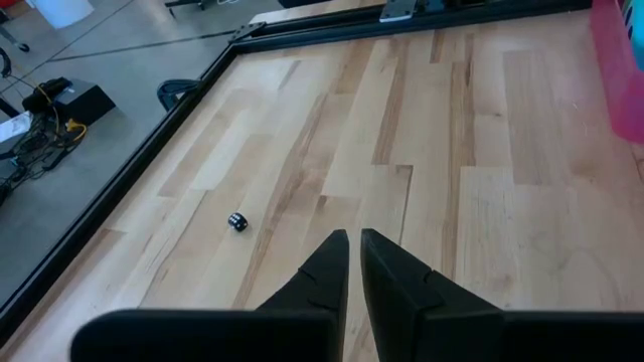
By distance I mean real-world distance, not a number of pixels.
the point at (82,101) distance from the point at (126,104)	0.32 m
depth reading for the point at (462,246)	0.26 m
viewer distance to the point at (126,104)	2.87 m
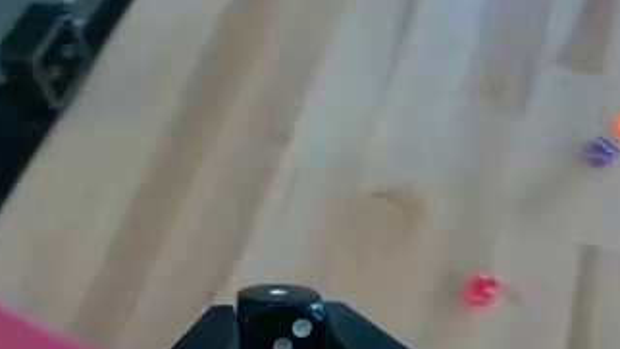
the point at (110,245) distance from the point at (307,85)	0.16 m
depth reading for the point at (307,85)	0.42 m
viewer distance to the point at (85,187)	0.36 m
